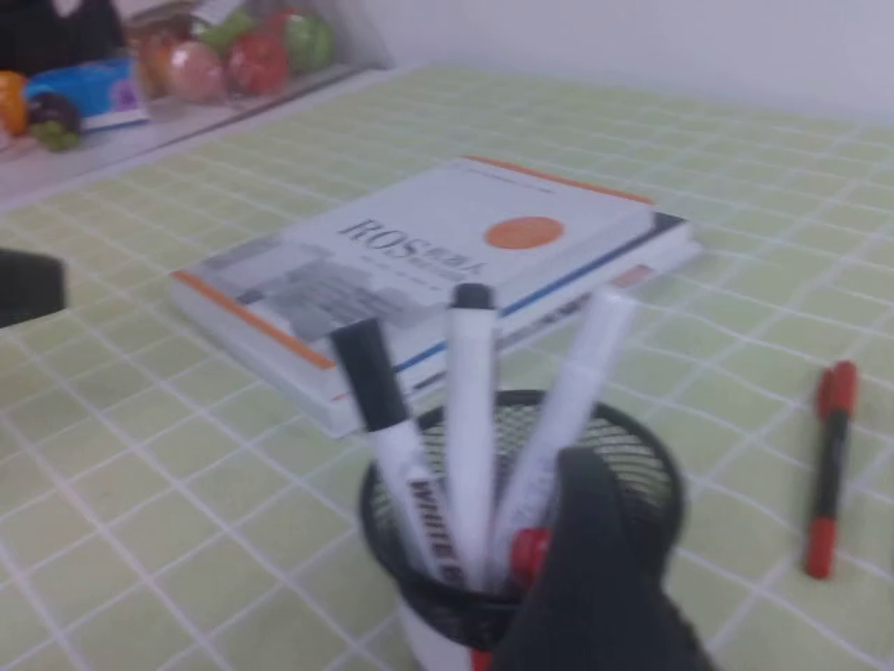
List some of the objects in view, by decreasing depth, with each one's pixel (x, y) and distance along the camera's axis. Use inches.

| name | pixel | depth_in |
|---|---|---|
| red apple | [257, 63] | 43.5 |
| blue plastic package | [106, 94] | 41.6 |
| purple eggplant | [55, 120] | 39.7 |
| white book | [396, 255] | 20.9 |
| red and black pen | [837, 392] | 15.9 |
| white marker | [470, 453] | 10.1 |
| white marker | [566, 410] | 9.9 |
| black mesh pen holder | [648, 480] | 9.5 |
| white marker | [425, 533] | 9.5 |

